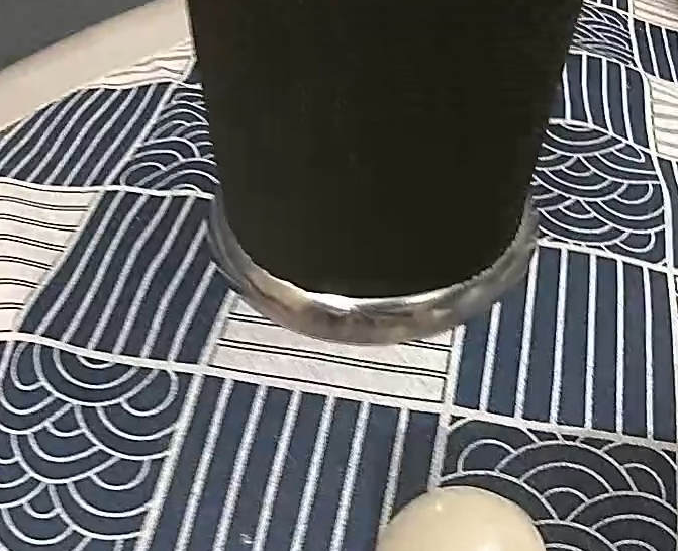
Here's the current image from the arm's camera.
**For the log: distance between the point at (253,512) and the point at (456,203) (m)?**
About 0.100 m apart.

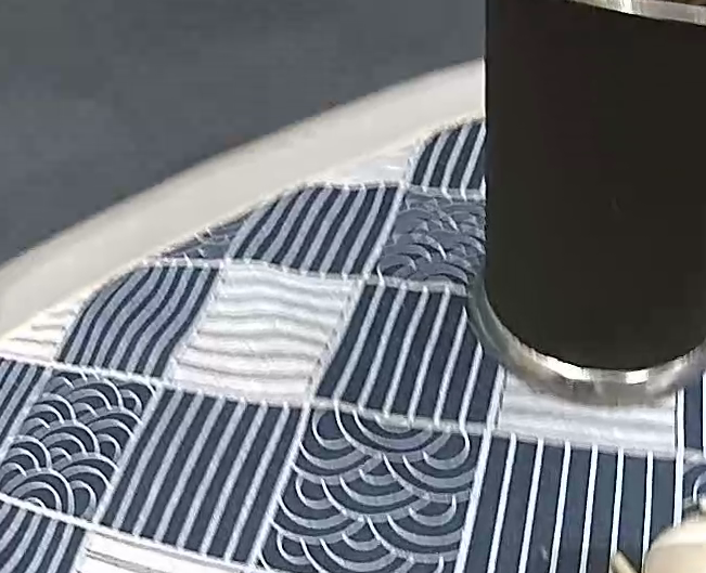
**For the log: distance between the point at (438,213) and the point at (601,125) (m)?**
About 0.175 m apart.

